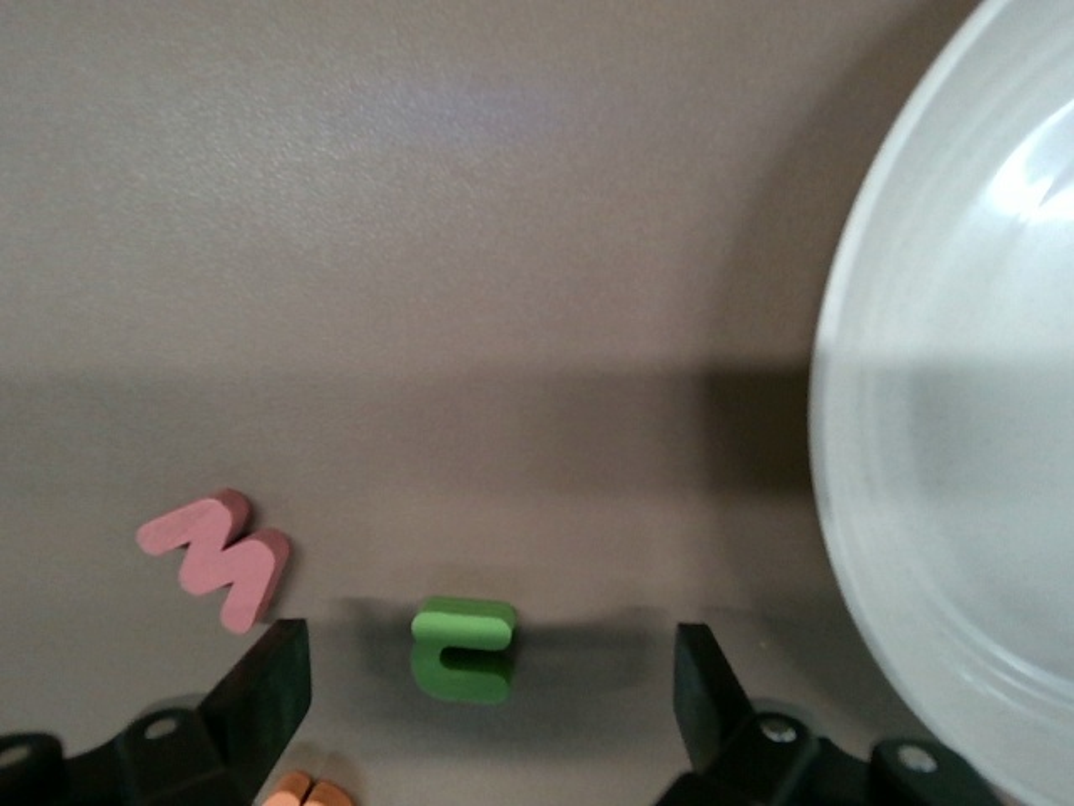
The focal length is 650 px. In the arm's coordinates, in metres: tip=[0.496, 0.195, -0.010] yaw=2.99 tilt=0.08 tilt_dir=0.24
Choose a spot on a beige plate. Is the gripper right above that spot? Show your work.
Beige plate: at (957, 420)
Going straight down, the gripper lands at: (498, 642)
Offset right in the image ≈ 0.102 m
Offset up in the image ≈ 0.058 m
Image right, in the arm's axes = (cos(yaw), sin(yaw)) = (cos(2.99), sin(2.99)) = (-0.989, 0.151)
Image up, in the arm's axes = (-sin(yaw), cos(yaw)) = (-0.151, -0.989)
Move = offset right · image right + offset up · image up = 0.102 · (-0.989, 0.151) + 0.058 · (-0.151, -0.989) = (-0.110, -0.042) m
Goal = tip + move = (0.496, 0.195) + (-0.110, -0.042) = (0.386, 0.153) m
Length of the move = √((-0.110)² + (-0.042)²) = 0.118 m
Lined up (within 0.02 m)? 0.118 ≥ 0.02, so no
